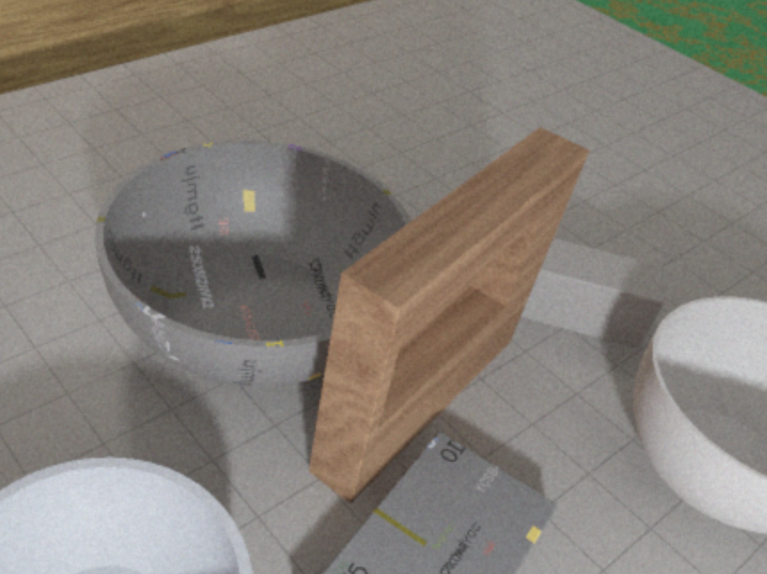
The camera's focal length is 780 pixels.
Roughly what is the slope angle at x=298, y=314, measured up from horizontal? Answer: 0°
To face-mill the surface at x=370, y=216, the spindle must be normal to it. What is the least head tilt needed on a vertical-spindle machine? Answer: 77°
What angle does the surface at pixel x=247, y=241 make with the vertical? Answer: 48°
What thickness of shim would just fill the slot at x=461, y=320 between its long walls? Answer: 5 centimeters
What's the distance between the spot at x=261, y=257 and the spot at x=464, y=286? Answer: 13 centimeters
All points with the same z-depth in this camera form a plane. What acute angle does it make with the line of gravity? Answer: 41°
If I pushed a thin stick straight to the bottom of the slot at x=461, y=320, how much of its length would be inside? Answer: 2 centimeters
